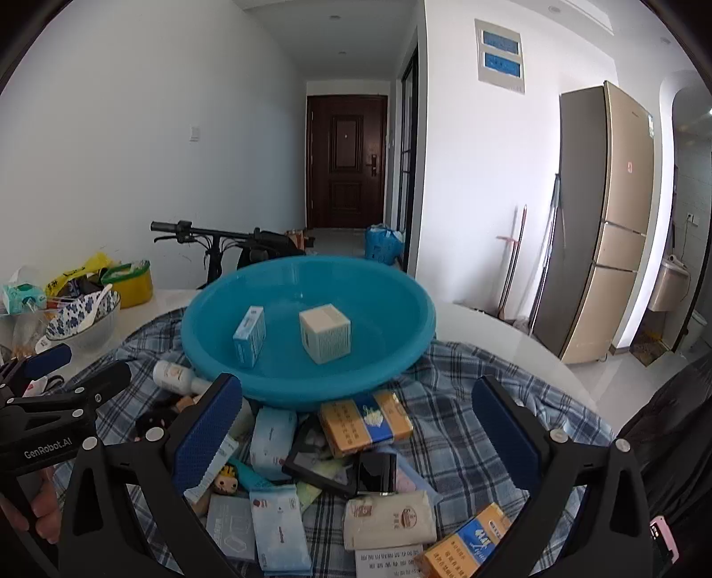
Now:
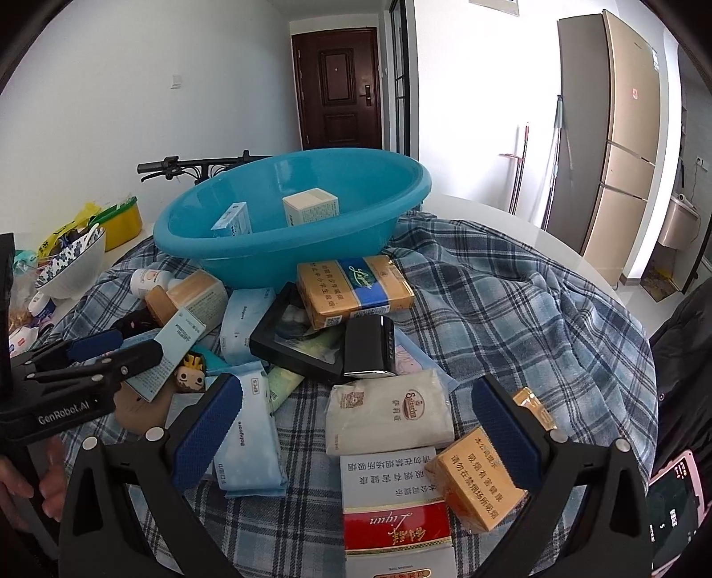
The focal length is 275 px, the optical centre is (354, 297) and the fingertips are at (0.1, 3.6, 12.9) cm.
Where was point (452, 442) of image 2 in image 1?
[435, 543]
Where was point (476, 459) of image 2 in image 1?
[451, 554]
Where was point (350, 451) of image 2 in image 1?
[362, 547]
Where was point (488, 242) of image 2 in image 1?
[479, 368]
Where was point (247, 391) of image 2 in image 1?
[285, 506]
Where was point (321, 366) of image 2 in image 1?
[339, 487]
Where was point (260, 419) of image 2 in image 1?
[296, 525]
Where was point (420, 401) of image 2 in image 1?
[413, 515]
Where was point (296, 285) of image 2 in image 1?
[319, 419]
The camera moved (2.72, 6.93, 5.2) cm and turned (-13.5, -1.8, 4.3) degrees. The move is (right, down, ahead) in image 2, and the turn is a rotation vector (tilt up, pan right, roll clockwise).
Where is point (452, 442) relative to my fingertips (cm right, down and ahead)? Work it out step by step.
Same point in image 1: (435, 543)
Lens distortion: too large to triangulate
Depth by eye ≈ 13.4 cm
Right of the camera ≈ 5.6 cm
Down from the camera ≈ 8.3 cm
From the fingertips = (right, down, depth) - fingertips = (5.6, 8.3, 13.4) - (0.1, 3.6, 12.9) = (5.5, 4.7, 0.5) cm
Between the fingers? no
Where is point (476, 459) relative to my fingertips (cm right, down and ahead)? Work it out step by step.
Same point in image 1: (451, 554)
Lens distortion: too large to triangulate
Depth by eye ≈ 11.0 cm
Right of the camera ≈ 6.1 cm
Down from the camera ≈ 8.1 cm
From the fingertips = (right, down, depth) - fingertips = (6.1, 8.1, 11.0) - (0.1, 3.6, 12.9) = (6.0, 4.5, -1.9) cm
Between the fingers? no
